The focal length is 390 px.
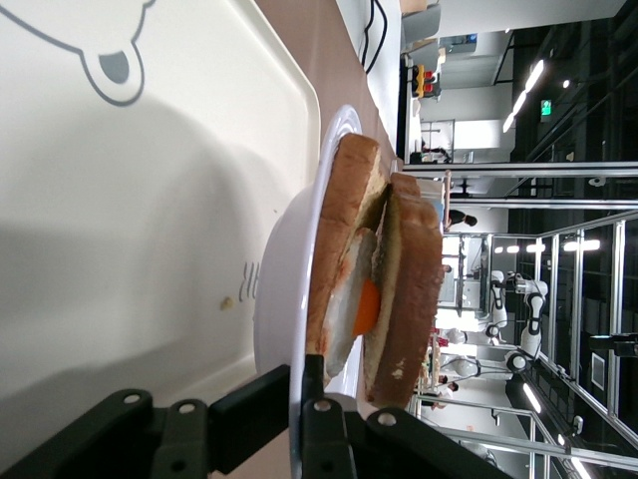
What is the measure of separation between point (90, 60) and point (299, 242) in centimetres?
11.4

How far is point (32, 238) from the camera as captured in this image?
137 mm

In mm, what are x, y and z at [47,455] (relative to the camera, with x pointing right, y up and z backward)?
(-63, -49, -89)

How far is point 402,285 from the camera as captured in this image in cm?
16.4

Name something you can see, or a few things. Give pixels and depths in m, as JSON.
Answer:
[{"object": "fried egg", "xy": [344, 299], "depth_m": 0.174}]

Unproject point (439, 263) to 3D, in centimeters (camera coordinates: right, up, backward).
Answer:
(5.0, -0.9, -16.5)

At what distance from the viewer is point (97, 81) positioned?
6.36 inches

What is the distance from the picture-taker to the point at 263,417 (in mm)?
112

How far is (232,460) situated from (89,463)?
0.115ft

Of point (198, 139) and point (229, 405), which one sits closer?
point (229, 405)

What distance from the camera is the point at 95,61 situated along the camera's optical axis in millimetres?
160

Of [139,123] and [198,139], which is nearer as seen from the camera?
[139,123]

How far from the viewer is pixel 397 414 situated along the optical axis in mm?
111

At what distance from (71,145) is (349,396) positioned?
14.4cm

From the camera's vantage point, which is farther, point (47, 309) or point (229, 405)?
point (47, 309)

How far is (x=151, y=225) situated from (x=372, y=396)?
135 millimetres

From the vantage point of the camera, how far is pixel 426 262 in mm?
165

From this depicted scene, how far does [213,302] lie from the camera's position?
25.3 centimetres
